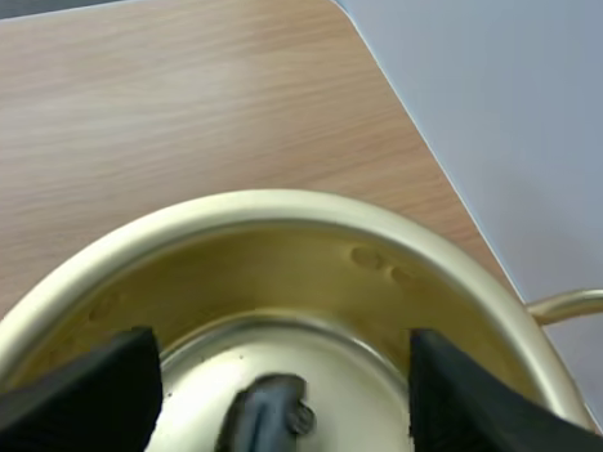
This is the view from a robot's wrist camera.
Of the spot at pixel (126, 432) and the spot at pixel (572, 141), which is a longer way from the camera? Return JSON. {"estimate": "spot at pixel (572, 141)"}
What's the camera depth reading for the spot at pixel (276, 106)? In mm, please. Return JSON. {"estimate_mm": 258}
how far the spot at pixel (126, 432) from the spot at pixel (174, 260)
In mm, please. Return JSON. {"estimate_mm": 51}
The spot at pixel (345, 162) is how far from the camera? In mm, please. Return JSON. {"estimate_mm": 246}
Is the spot at pixel (188, 428) nearer the camera than the spot at pixel (174, 260), or is it the reverse? Return JSON. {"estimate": "spot at pixel (174, 260)"}
the spot at pixel (137, 156) further than 100 mm from cam
Return JSON. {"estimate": true}
How far would I have to move to get from the spot at pixel (276, 106) to the spot at pixel (572, 141) in a straight line? In mm, please. Return JSON. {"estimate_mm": 145}
